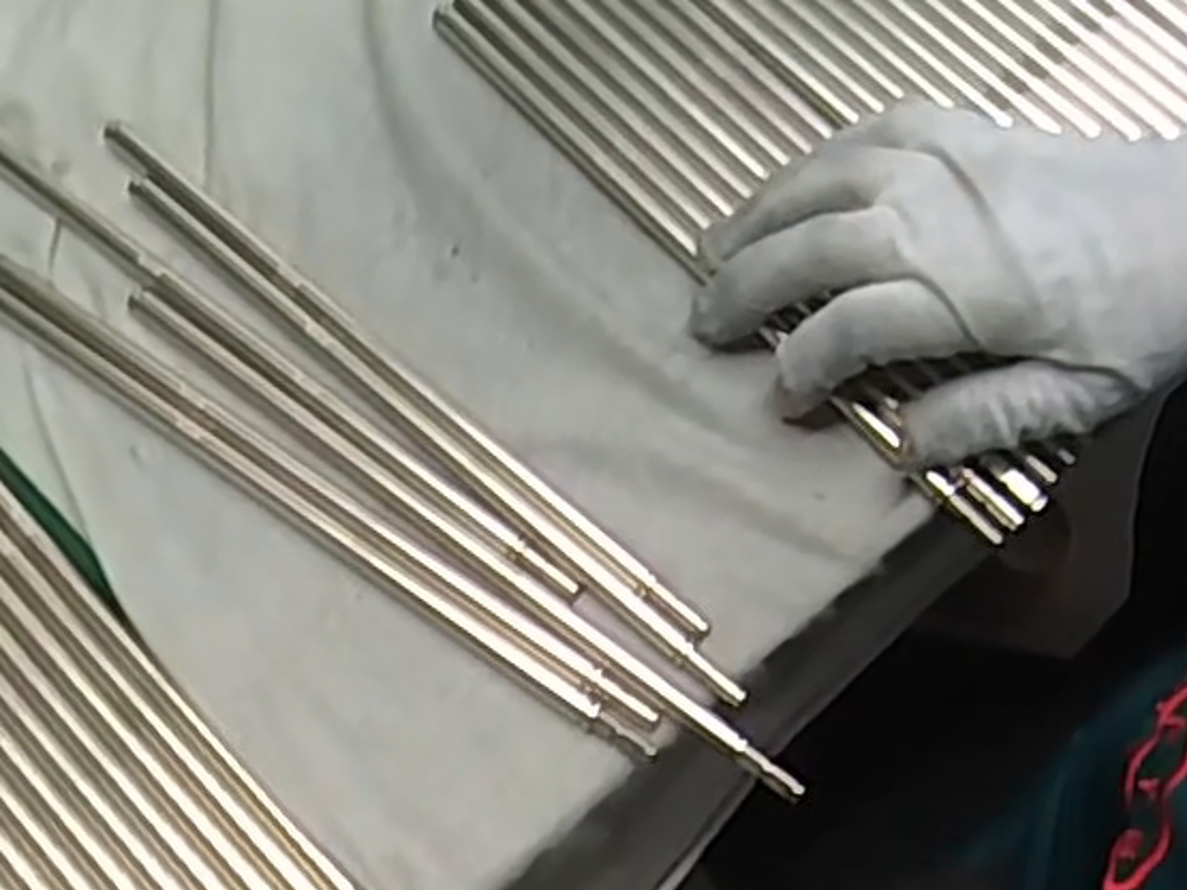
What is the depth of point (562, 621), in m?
0.360
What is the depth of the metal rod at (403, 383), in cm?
37.6
